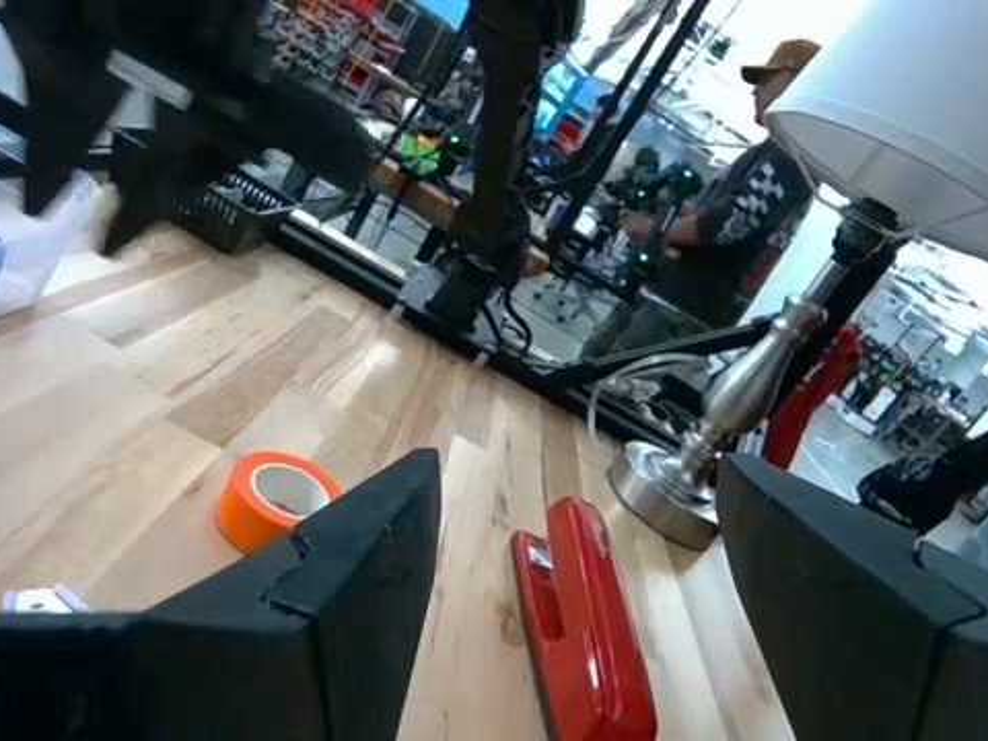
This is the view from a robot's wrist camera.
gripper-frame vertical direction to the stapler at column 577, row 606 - Down.
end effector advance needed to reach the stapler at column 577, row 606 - 21.7 centimeters.
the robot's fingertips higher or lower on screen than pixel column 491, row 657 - Higher.
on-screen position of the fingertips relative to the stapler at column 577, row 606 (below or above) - Above.
